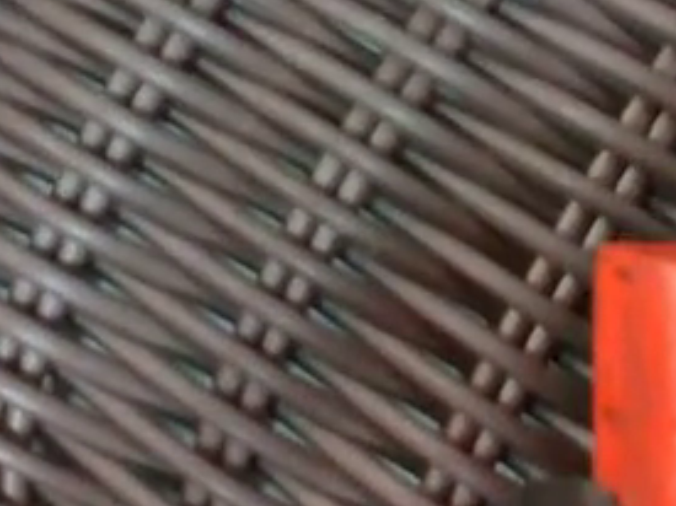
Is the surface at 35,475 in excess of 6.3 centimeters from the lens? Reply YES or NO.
YES
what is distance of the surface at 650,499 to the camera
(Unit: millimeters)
From the lens, the surface at 650,499 is about 91 millimeters away.
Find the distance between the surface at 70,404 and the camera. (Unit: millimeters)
The z-distance from the camera to the surface at 70,404 is 140 millimeters.
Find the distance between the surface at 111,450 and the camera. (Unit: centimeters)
Relative to the camera, the surface at 111,450 sits at a depth of 14.1 centimeters.
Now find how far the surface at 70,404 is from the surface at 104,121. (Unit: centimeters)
The segment joining the surface at 104,121 and the surface at 70,404 has a length of 2.6 centimeters.
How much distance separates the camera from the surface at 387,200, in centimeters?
The estimated depth of the surface at 387,200 from the camera is 13.7 centimeters.
